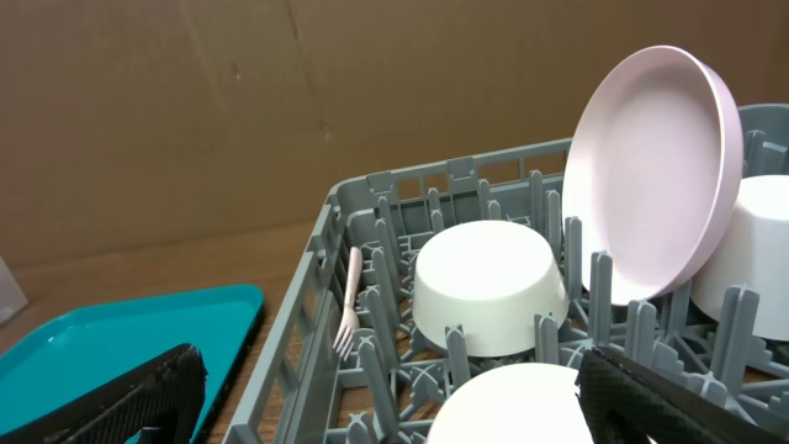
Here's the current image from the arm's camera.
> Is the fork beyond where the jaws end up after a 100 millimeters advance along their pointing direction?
yes
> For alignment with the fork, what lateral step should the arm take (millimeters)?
38 left
